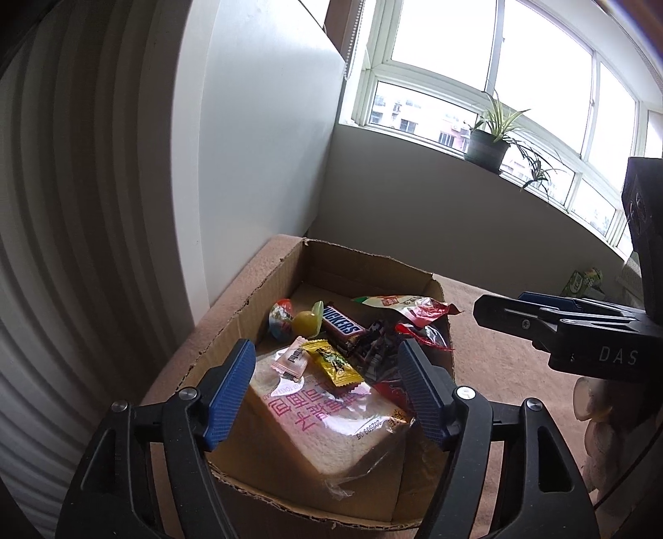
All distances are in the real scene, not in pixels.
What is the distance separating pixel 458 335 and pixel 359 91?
135.5cm

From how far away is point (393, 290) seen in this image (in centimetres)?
29.5

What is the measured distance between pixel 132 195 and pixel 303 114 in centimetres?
34.2

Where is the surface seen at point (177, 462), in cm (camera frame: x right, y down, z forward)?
(-3.7, 4.7, 4.2)

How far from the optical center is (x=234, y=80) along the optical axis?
17.2cm

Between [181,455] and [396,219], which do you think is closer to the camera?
[181,455]

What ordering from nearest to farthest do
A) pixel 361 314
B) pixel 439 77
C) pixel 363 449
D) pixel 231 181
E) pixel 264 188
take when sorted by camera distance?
pixel 363 449 < pixel 231 181 < pixel 361 314 < pixel 264 188 < pixel 439 77

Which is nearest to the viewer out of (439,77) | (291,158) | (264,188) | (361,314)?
(361,314)

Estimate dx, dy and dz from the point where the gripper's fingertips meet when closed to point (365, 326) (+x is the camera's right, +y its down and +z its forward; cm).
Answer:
(4.3, 2.1, 14.4)

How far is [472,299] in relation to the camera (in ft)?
1.186

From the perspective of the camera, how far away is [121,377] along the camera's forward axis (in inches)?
10.02

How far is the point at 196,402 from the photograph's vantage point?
6.8 cm

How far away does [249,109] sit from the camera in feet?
0.727

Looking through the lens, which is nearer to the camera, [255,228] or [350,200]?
[255,228]

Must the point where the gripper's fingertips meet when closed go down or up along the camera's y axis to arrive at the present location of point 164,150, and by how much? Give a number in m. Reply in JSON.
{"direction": "up", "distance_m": 0.119}

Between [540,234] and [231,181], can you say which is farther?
[540,234]

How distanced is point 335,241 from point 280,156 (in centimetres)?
51.7

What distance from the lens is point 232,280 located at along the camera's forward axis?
0.321 meters

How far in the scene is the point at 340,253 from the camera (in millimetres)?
293

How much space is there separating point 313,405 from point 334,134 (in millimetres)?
736

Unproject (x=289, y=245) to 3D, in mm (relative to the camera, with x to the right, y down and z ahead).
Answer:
(-59, -47, 398)

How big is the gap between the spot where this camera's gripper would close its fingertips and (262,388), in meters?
0.062

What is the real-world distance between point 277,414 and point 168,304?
16.6cm

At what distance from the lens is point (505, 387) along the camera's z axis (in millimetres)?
226

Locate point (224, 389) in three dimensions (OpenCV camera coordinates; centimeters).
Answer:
(-3.5, 4.0, 7.7)

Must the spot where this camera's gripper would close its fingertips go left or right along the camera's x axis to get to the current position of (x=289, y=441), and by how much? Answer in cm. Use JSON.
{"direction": "left", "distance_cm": 2.2}

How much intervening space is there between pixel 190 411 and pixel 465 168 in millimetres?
833
